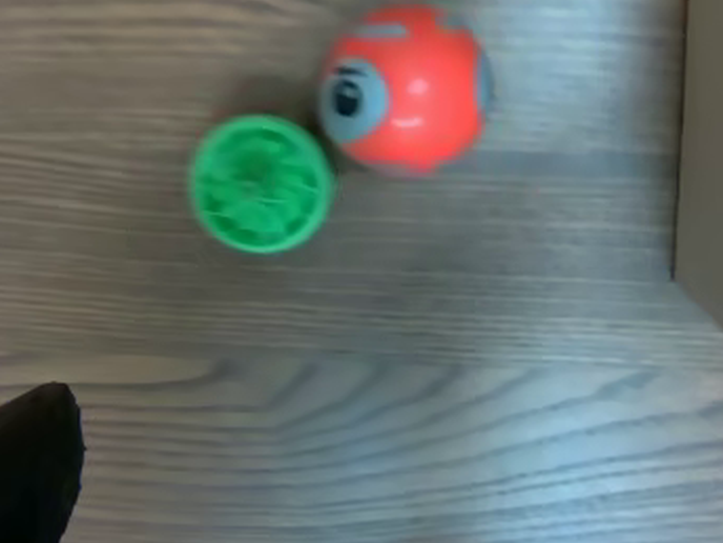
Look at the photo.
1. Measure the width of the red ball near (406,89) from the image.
Approximately 0.054 metres
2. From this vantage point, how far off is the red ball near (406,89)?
Approximately 0.210 metres
